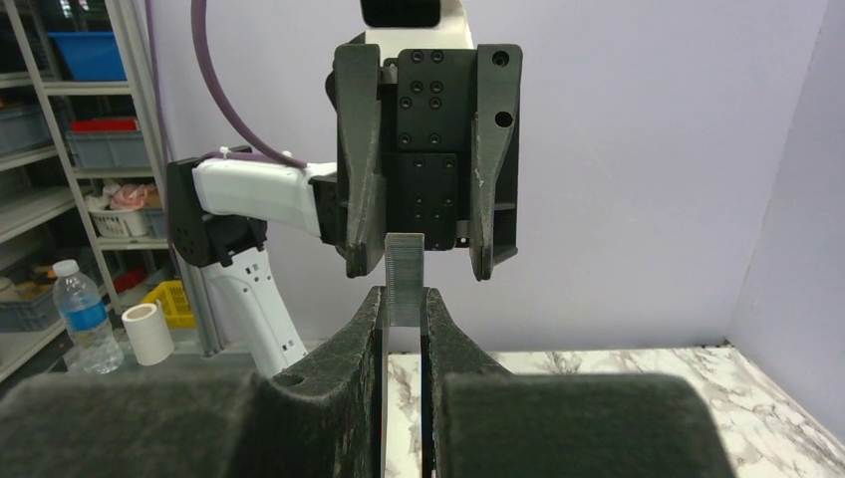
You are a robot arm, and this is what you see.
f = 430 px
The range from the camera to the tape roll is 0.8 meters.
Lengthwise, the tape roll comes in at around 0.1 meters.
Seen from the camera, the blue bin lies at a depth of 1.8 meters.
